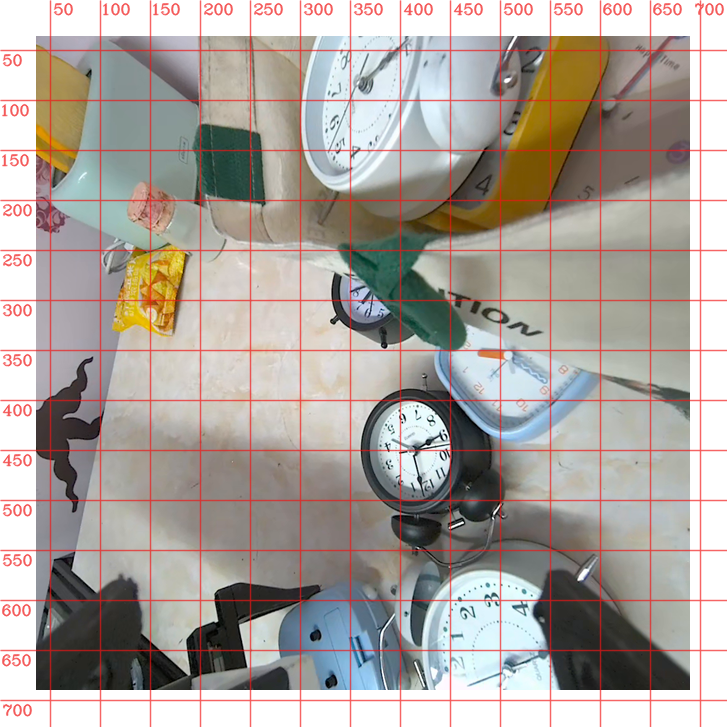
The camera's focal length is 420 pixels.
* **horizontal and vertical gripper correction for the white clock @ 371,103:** 1 centimeter right, 10 centimeters up
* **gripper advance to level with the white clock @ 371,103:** 19 centimeters
